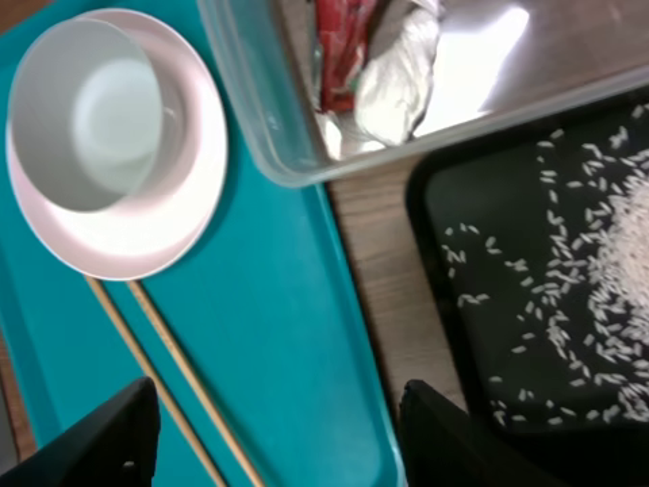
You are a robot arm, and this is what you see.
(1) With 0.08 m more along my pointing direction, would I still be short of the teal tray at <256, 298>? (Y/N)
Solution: Y
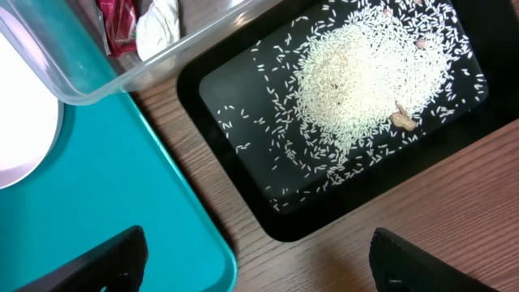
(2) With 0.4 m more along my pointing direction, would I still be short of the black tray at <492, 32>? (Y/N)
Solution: N
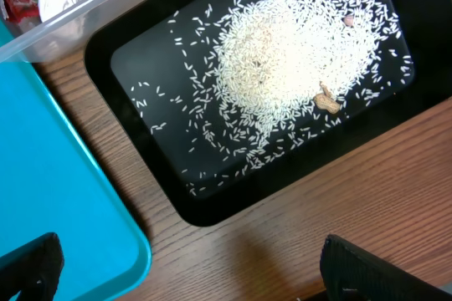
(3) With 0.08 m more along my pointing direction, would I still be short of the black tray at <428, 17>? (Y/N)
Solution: Y
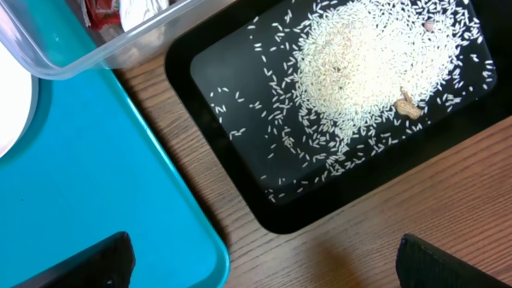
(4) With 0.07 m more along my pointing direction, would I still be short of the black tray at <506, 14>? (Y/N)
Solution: Y
